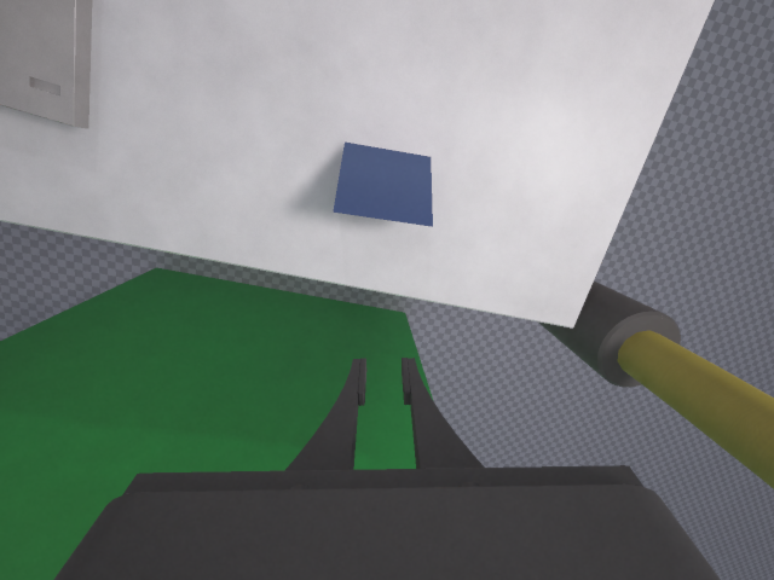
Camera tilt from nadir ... 20°
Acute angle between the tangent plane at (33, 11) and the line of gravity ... 90°
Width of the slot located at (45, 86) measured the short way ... 7 mm
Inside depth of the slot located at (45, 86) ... 4 mm
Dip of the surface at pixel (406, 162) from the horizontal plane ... 49°
